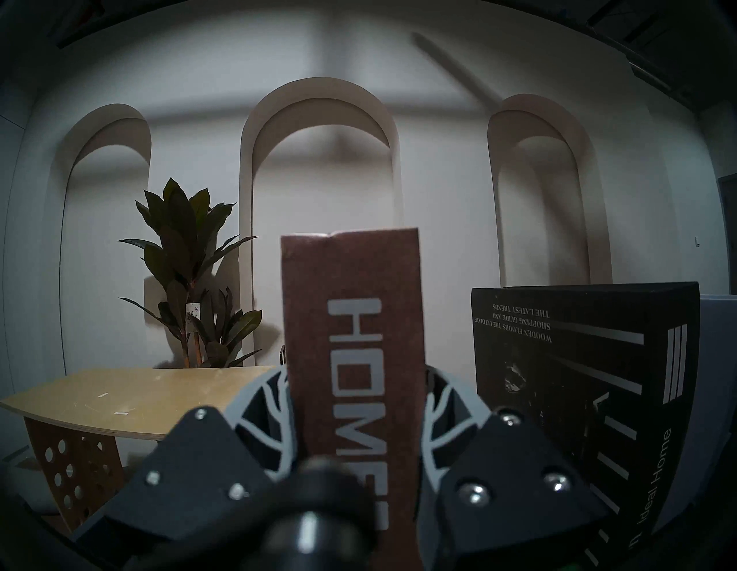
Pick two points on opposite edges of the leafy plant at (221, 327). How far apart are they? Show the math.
True span ≈ 26.6 cm
Edges: (199, 332), (260, 321)
Apparent span = sqrt((260 - 199)^2 + (332 - 321)^2) = 62 px
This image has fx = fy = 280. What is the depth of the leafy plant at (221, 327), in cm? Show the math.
Depth = focal length * true span / apparent span = 280 * 26.6 / 62 = 120.1 cm
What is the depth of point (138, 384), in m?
0.898
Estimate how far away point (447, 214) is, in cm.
139.1
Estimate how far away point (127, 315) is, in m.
1.394
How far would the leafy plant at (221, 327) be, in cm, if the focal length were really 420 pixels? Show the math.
Depth = focal length * true span / apparent span = 420 * 26.6 / 62 = 180.2 cm
